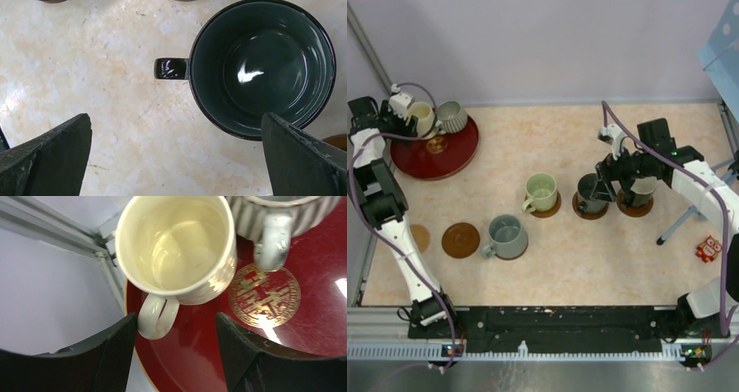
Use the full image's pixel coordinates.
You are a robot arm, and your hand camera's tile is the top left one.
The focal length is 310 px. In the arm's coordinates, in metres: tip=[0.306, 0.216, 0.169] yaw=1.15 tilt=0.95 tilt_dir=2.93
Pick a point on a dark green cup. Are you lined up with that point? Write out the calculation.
Dark green cup: at (262, 67)
Where the gripper would land if lowered vertically: (201, 113)
Gap right in the image ≈ 0.036 m
Gap up in the image ≈ 0.036 m
Image right, in the arm's axes = (cos(yaw), sin(yaw)) = (cos(1.15), sin(1.15)) = (0.408, 0.913)
Image up, in the arm's axes = (-sin(yaw), cos(yaw)) = (-0.913, 0.408)
Move = gap right · image right + gap up · image up = 0.036 · (0.408, 0.913) + 0.036 · (-0.913, 0.408) = (-0.018, 0.048) m
Goal = tip + move = (0.306, 0.216) + (-0.018, 0.048) = (0.288, 0.264) m
Length of the move = √((-0.018)² + 0.048²) = 0.051 m
Lined up (within 0.02 m)? 0.051 ≥ 0.02, so no
